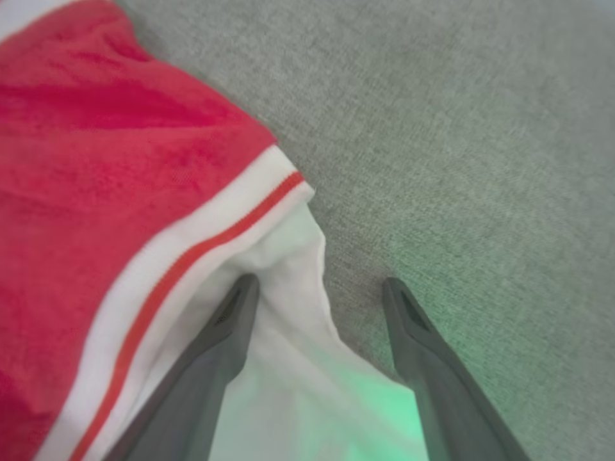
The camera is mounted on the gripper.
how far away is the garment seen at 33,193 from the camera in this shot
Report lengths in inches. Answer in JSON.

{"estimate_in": 3.2}

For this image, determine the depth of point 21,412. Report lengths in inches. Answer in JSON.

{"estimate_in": 3.1}

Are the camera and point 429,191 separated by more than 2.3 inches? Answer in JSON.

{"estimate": true}

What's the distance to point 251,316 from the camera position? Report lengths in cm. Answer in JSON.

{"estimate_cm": 8.8}

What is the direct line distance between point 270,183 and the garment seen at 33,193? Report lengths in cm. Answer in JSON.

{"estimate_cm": 6.2}

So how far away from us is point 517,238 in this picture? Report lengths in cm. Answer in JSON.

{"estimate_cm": 11.0}

